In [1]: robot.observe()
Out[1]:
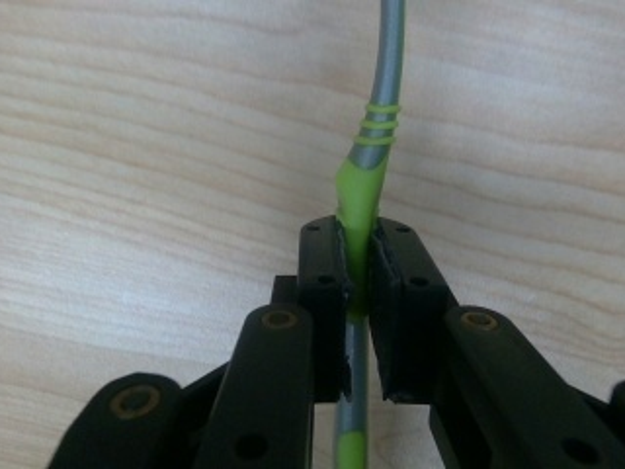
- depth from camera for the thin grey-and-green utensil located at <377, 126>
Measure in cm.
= 8.9
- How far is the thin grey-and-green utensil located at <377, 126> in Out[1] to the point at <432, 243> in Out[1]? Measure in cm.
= 6.5
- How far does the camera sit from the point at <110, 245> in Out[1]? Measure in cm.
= 14.6
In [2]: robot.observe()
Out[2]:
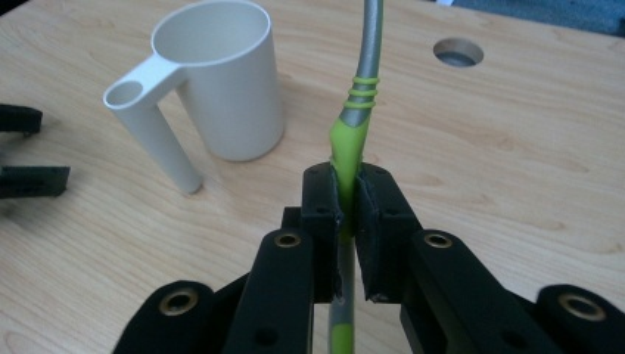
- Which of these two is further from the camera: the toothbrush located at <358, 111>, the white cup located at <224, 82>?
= white cup
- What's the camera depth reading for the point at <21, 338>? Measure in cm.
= 19.7
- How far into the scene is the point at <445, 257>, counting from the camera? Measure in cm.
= 6.5
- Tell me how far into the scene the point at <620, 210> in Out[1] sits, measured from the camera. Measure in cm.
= 14.0
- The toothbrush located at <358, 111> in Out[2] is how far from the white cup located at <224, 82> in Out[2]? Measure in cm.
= 12.7
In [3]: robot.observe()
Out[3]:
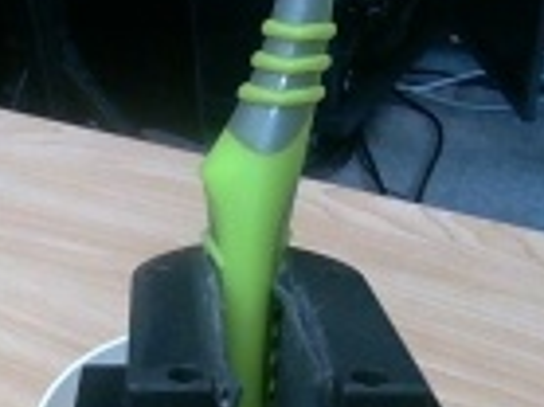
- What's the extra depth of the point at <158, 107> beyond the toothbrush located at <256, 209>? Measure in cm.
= 159.1
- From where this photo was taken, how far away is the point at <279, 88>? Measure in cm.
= 9.4
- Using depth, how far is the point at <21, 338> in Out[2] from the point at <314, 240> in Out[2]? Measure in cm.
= 23.2
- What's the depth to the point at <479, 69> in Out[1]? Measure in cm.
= 13.9
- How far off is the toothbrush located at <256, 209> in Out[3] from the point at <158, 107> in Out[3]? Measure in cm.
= 161.8
